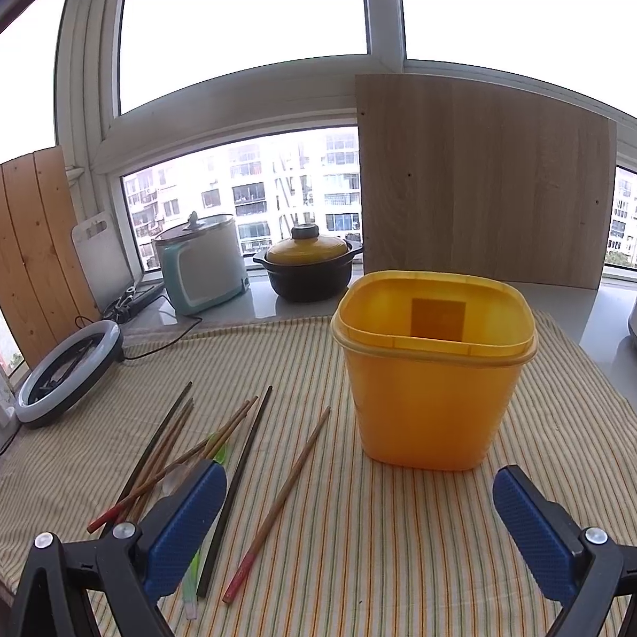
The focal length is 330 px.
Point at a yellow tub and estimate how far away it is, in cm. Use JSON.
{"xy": [432, 376], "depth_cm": 20.2}
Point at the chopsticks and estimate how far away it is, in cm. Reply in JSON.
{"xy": [280, 499], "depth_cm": 25.9}
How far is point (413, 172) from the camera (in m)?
0.513
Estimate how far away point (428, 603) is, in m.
0.186
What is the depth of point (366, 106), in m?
0.444
